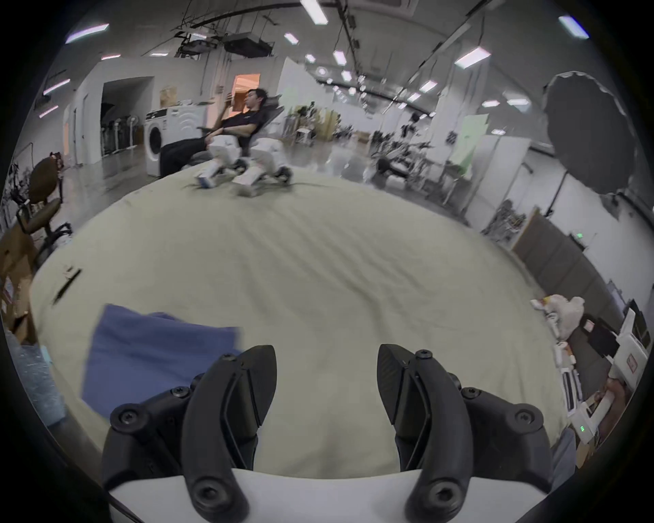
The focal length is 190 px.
Question: How far back from the lens is the spot at [399, 106]? Reply in plain English.
Answer: I'd estimate 473.6 centimeters.

Question: Depth of the spot at [360, 190] from the viewer? Reply in plain English.
Answer: Looks like 84.6 centimeters.

Question: which one closer to camera, the spot at [376, 313] or the spot at [347, 400]? Reply in plain English.
Answer: That's the spot at [347, 400].

Question: How far does the camera sit from the spot at [310, 393]? Reply in plain English.
Answer: The spot at [310, 393] sits about 19.8 centimeters away.

Question: Could you tell me how far apart the spot at [376, 313] and the spot at [399, 106] really are? Reply in plain English.
Answer: Around 725.3 centimeters.

Question: Which of the spot at [489, 345] and the spot at [352, 103] is at the greater distance from the camera? Reply in plain English.
Answer: The spot at [352, 103], by depth.

